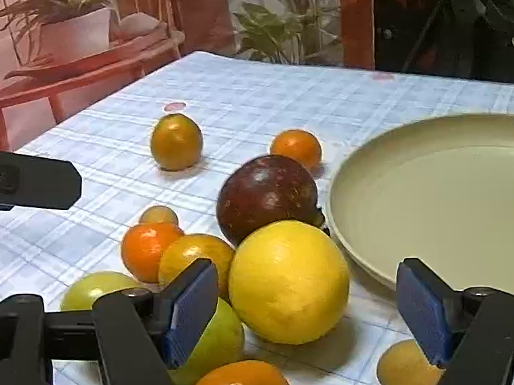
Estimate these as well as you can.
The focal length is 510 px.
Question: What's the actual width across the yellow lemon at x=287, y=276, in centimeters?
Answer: 5.6 centimeters

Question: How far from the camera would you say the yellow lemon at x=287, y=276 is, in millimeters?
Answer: 208 millimeters

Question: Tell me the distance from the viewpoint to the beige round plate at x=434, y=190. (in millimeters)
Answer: 320 millimeters

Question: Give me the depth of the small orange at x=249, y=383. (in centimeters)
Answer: 17.7 centimeters

